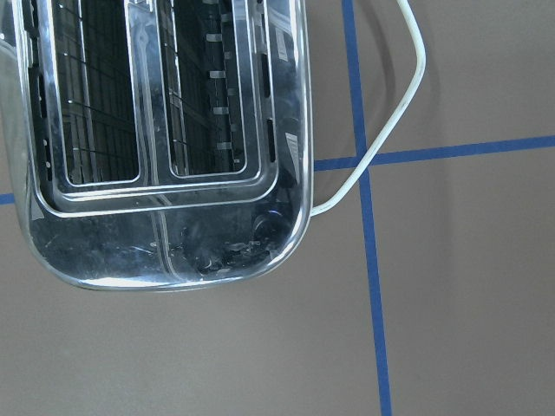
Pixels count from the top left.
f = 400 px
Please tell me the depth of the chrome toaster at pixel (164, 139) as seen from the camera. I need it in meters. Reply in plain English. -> Somewhere near 0.195 m.
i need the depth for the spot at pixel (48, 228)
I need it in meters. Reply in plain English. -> The spot at pixel (48, 228) sits about 0.200 m away.
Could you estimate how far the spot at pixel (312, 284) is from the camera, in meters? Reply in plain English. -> Somewhere near 0.378 m.
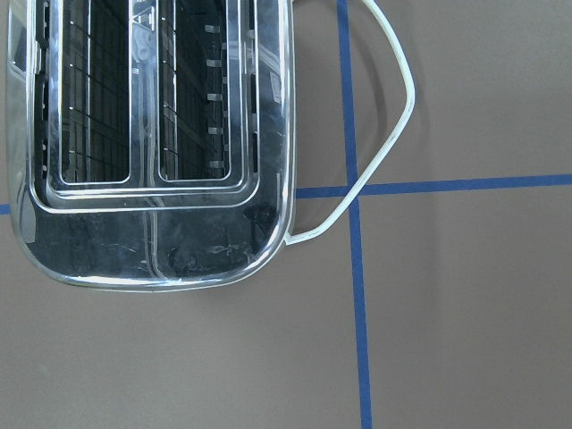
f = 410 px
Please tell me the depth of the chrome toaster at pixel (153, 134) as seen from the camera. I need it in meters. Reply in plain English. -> Somewhere near 0.215 m.
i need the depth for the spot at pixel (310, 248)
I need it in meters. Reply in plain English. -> The spot at pixel (310, 248) sits about 0.391 m away.
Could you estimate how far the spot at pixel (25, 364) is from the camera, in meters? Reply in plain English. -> Somewhere near 0.394 m.
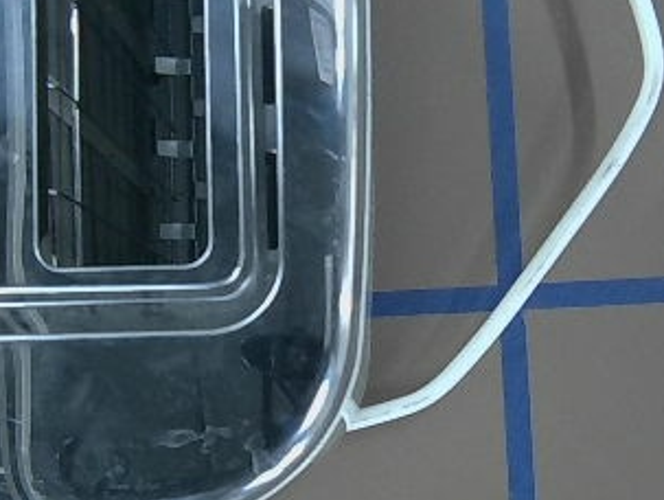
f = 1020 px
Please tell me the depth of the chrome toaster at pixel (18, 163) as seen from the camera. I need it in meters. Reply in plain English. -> Somewhere near 0.219 m.
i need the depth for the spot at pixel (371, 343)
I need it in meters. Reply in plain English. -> The spot at pixel (371, 343) sits about 0.392 m away.
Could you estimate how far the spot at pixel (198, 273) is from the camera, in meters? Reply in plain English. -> Somewhere near 0.215 m.
